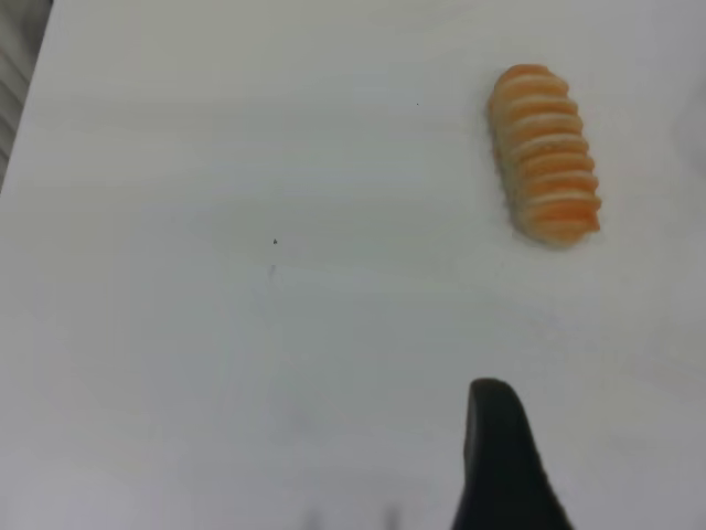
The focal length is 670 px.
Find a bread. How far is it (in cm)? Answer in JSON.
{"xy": [545, 165], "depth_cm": 48.3}
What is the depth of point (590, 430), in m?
0.449
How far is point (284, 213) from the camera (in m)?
0.505
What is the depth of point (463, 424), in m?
0.106
